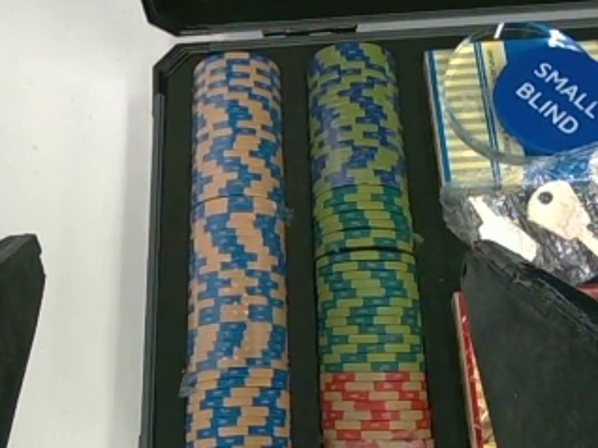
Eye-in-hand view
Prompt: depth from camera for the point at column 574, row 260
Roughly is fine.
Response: 29 centimeters or so.

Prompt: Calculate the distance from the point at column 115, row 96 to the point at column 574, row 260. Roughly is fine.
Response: Looks like 24 centimeters.

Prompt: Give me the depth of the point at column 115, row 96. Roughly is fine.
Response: Its depth is about 39 centimeters.

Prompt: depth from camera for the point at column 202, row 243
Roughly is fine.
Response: Roughly 29 centimeters.

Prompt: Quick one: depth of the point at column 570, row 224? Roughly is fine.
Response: Maybe 29 centimeters.

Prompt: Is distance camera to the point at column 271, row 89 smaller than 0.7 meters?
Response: yes

